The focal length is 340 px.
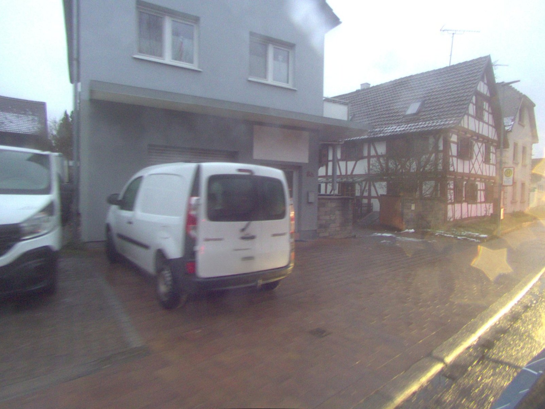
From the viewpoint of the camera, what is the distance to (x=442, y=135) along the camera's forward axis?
16614 mm

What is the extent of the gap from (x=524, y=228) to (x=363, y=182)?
31.0 feet

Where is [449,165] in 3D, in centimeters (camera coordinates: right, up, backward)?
(755, 162, -1465)

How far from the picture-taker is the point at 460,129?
1716 centimetres

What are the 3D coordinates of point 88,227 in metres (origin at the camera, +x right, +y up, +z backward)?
(-4.02, -0.48, -7.25)

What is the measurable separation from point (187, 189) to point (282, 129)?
248 inches

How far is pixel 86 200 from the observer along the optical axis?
23.6 feet

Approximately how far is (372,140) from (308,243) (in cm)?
1219

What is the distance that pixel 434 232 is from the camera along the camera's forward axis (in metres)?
13.9

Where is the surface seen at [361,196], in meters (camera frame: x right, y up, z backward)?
(4.90, 0.42, -18.79)

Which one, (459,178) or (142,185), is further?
(459,178)

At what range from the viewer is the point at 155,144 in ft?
26.6

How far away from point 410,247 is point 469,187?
10676mm

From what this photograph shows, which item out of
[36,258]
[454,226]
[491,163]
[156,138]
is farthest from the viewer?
[491,163]

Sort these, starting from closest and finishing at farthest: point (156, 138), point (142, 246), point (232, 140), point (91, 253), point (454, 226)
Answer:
point (142, 246) → point (91, 253) → point (156, 138) → point (232, 140) → point (454, 226)

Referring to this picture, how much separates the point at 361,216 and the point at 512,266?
1089cm

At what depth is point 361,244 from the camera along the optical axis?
9898 millimetres

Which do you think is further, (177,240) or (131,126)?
(131,126)

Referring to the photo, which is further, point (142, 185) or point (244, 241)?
point (142, 185)

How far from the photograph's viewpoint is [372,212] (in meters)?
19.4

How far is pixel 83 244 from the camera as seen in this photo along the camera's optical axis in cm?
716

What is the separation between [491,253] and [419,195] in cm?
815

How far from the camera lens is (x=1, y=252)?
3.46 metres
